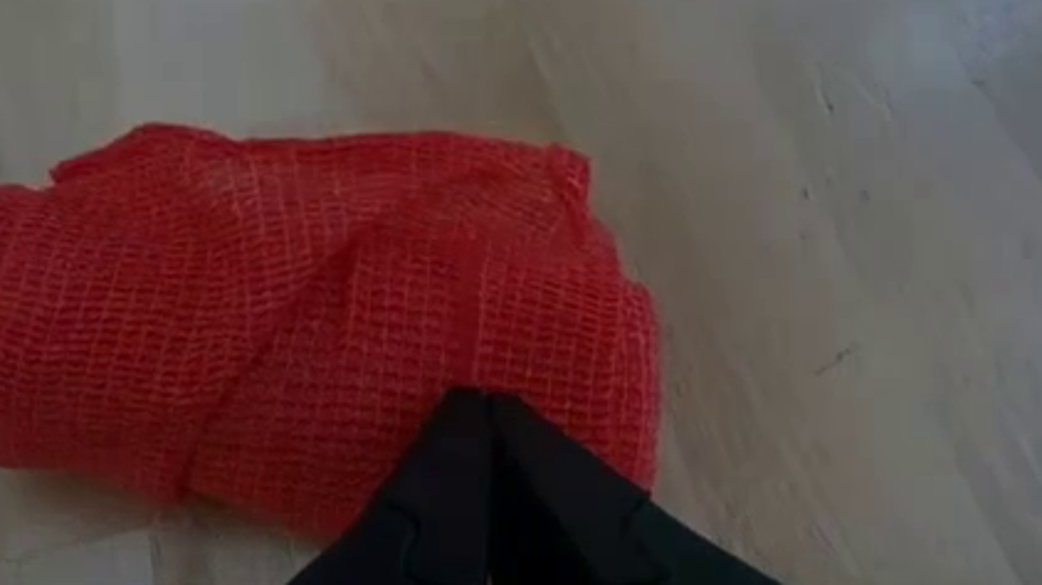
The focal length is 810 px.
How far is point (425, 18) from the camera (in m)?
0.17
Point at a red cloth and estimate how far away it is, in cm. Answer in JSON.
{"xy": [183, 324], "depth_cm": 10.9}
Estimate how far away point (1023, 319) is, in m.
0.14
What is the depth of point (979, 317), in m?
0.14
